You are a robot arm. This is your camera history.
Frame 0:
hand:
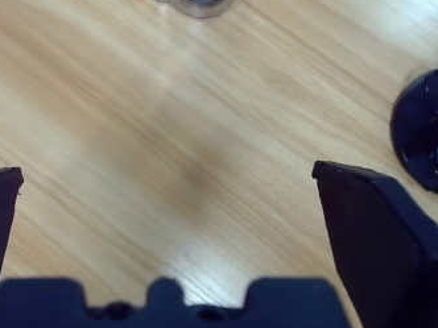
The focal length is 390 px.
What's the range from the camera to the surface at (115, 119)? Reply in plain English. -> I'd estimate 319 mm.
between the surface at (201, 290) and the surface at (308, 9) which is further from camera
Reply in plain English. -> It's the surface at (308, 9).
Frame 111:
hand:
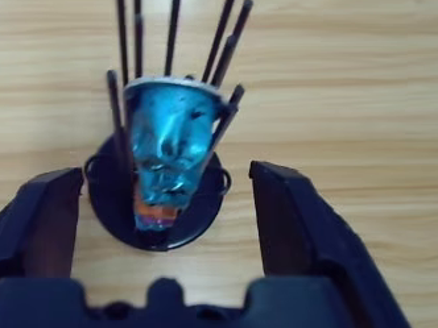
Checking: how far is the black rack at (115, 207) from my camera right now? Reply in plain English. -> I'd say 298 mm.
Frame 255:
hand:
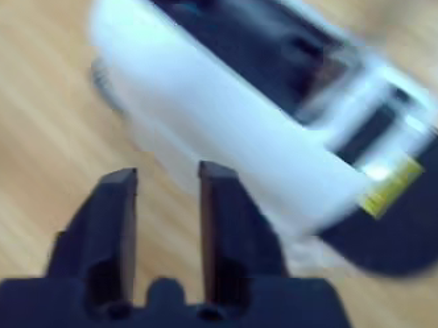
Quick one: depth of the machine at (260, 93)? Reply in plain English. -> It's 215 mm away.
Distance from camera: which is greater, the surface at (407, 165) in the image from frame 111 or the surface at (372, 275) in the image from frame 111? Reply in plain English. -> It's the surface at (407, 165) in the image from frame 111.
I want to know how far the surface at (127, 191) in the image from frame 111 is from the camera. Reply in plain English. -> About 302 mm.
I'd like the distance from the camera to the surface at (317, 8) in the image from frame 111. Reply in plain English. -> Maybe 401 mm.
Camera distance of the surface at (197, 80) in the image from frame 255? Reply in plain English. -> That's 225 mm.
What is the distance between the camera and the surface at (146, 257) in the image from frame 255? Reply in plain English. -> 395 mm or so.
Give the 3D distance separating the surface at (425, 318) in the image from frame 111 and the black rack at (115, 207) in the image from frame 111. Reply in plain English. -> About 263 mm.
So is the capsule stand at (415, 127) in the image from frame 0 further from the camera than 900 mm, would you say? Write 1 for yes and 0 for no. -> 0
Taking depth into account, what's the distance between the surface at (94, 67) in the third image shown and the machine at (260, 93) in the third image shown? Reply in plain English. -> Close to 262 mm.
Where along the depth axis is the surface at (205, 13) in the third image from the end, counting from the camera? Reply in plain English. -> About 340 mm from the camera.
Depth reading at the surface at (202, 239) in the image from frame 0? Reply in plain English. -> About 310 mm.
